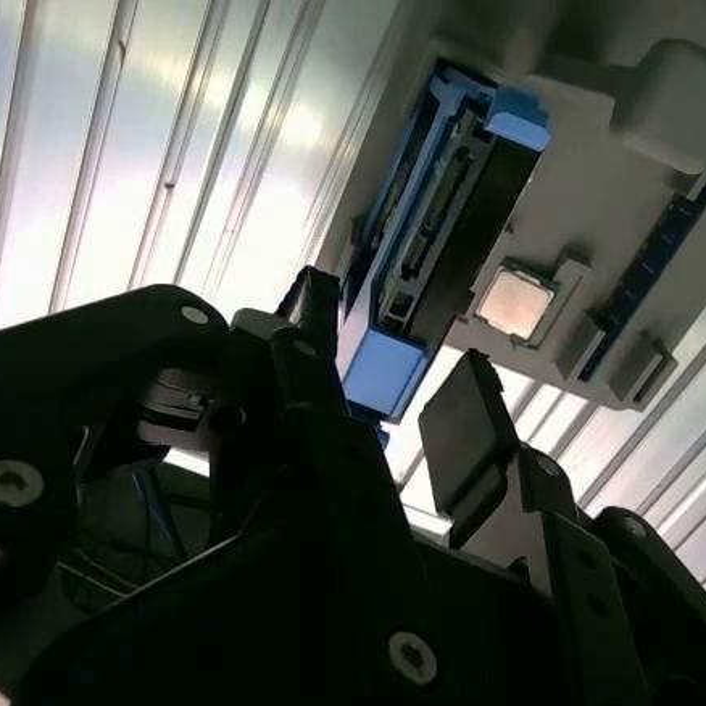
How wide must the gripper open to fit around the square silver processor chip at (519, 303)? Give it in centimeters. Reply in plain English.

The span of the square silver processor chip at (519, 303) from edge to edge is 3.1 centimeters.

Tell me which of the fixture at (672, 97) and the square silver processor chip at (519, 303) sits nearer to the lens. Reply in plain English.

In the comparison between the fixture at (672, 97) and the square silver processor chip at (519, 303), the closer to the camera is the fixture.

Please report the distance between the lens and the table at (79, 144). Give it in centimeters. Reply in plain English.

In camera coordinates, the table at (79, 144) has a depth of 32.9 centimeters.

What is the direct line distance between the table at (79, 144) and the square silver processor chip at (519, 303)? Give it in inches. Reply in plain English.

Between the table at (79, 144) and the square silver processor chip at (519, 303), the distance is 9.7 inches.

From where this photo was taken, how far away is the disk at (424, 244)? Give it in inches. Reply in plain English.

The z-distance from the camera to the disk at (424, 244) is 7.4 inches.

